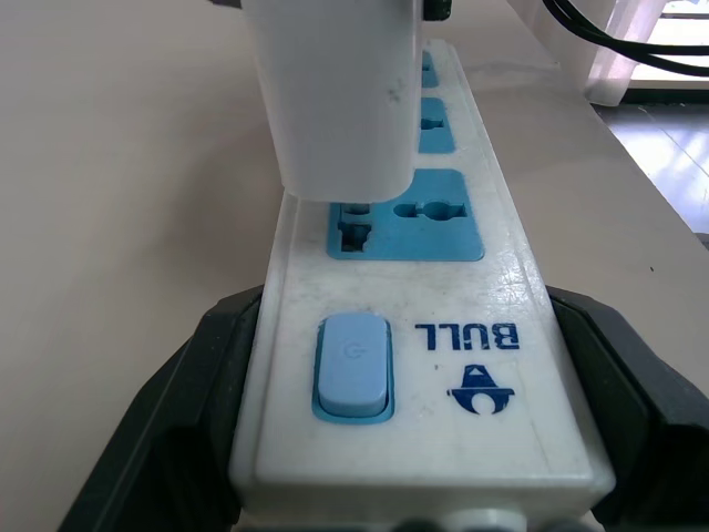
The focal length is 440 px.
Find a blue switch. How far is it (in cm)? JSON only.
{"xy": [352, 364], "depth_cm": 7.2}
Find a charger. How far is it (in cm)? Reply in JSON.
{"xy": [338, 100], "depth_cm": 6.5}
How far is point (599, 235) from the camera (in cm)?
14.7
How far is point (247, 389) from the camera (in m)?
0.07
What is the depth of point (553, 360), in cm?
7.5
